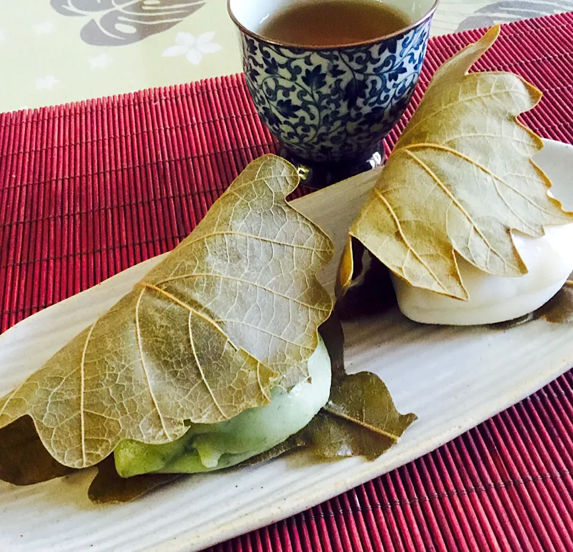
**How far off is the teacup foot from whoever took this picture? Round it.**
Roughly 34 cm

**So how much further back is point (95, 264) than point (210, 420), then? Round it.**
Roughly 9 cm

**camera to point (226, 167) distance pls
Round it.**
Roughly 37 cm

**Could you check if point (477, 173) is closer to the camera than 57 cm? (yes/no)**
Yes

